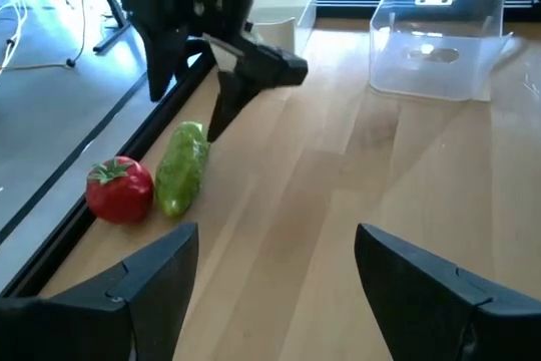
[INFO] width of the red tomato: 62mm
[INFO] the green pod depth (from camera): 336mm
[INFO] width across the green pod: 47mm
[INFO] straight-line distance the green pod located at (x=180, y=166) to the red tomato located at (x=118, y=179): 62mm
